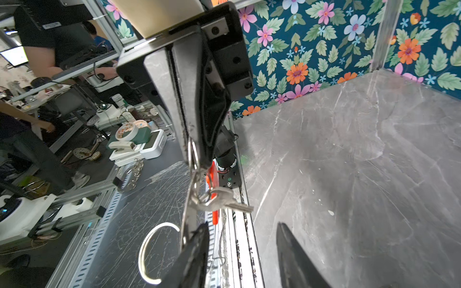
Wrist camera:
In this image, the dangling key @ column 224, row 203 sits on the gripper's left.
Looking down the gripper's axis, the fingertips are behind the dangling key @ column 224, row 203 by 0.02 m.
